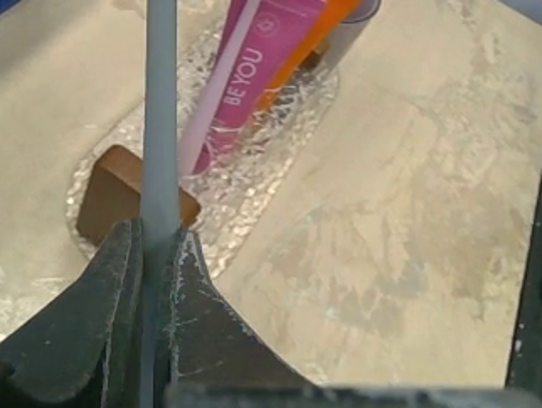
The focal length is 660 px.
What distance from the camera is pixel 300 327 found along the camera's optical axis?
425mm

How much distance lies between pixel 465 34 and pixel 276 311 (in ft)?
1.253

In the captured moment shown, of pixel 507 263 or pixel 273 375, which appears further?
pixel 507 263

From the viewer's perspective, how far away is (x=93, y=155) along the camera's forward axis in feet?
1.403

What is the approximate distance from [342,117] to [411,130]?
0.209 feet

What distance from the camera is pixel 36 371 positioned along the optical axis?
2.87 inches

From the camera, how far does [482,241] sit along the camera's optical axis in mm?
522

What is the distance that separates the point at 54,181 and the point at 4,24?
13.7 cm

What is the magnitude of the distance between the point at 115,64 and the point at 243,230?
157 mm

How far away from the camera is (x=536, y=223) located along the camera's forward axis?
1.817ft

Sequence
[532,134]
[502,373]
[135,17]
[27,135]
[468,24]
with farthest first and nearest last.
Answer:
1. [468,24]
2. [532,134]
3. [135,17]
4. [502,373]
5. [27,135]

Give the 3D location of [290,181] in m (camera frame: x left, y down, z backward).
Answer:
(-0.013, -0.017, -0.481)

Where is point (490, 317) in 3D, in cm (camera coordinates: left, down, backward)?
(-15.1, 7.8, -48.8)

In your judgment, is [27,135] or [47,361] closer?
[47,361]

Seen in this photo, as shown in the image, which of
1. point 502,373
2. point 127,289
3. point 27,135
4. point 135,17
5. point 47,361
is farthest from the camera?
point 135,17

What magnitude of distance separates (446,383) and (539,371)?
7.3 cm

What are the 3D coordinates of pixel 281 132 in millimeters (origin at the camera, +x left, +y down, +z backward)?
(-7, -55, -499)

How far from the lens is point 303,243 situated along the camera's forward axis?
0.459 meters

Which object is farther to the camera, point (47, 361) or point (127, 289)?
point (127, 289)

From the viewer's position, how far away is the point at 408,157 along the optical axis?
0.539m

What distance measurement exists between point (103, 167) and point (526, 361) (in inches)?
12.54

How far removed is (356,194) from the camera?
1.634ft

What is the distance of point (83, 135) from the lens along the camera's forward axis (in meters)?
0.433
